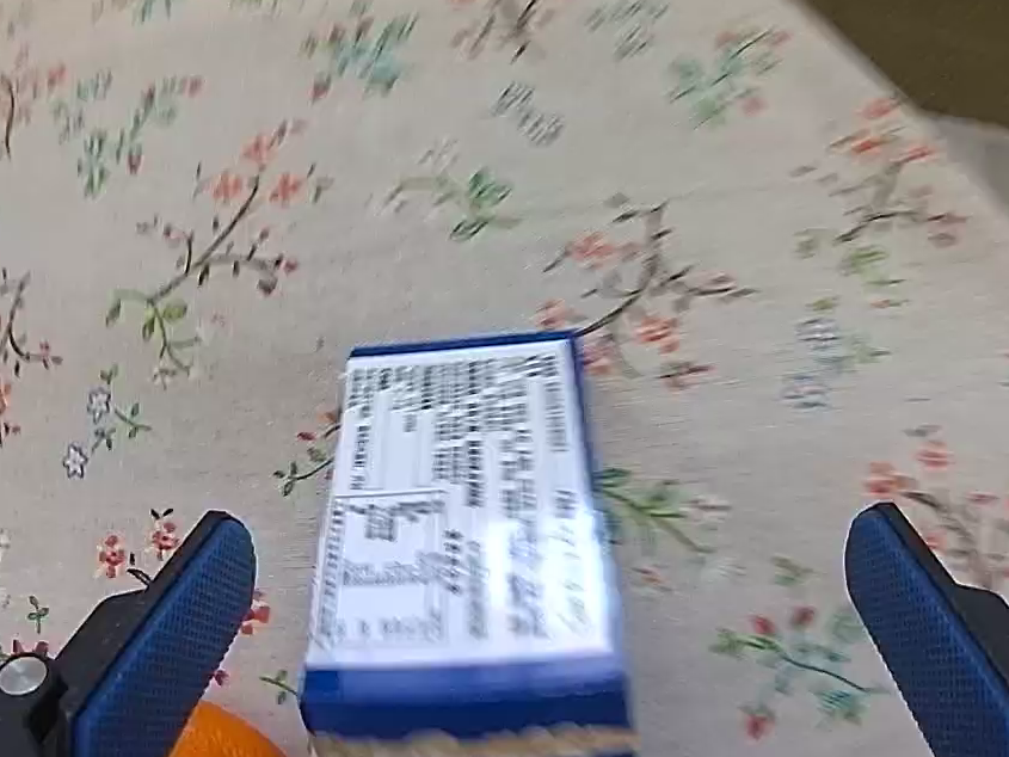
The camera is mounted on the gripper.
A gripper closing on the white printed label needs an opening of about 53 mm.
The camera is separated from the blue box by 118 mm.
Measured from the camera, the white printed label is 133 mm away.
